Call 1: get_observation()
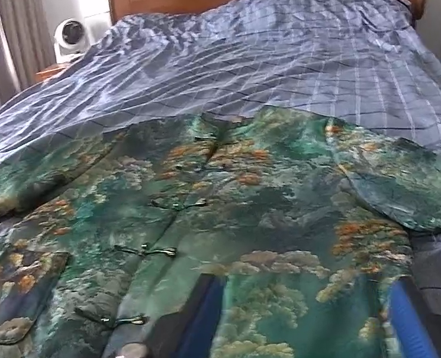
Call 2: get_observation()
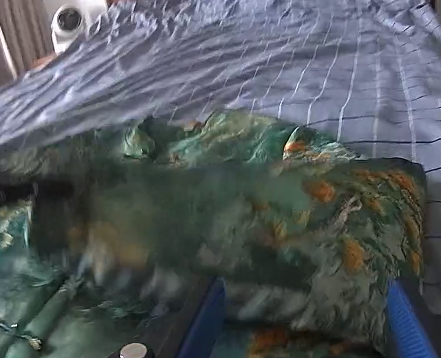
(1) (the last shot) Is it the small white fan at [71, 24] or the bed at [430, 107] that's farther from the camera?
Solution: small white fan
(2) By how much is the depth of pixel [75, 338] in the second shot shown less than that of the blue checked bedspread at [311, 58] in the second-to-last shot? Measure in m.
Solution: 0.823
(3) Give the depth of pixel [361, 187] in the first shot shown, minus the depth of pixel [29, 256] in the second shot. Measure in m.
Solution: 0.061
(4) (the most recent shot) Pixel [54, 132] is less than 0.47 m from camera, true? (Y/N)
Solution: N
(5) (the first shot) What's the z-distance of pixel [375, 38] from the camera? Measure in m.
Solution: 1.210
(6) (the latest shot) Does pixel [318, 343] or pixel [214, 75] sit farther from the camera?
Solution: pixel [214, 75]
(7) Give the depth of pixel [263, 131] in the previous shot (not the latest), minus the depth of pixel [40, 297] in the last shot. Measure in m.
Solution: 0.303
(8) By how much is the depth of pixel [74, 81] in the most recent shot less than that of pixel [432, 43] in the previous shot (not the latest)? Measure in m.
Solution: 0.761
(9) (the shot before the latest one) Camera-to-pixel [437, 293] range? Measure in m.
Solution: 0.291
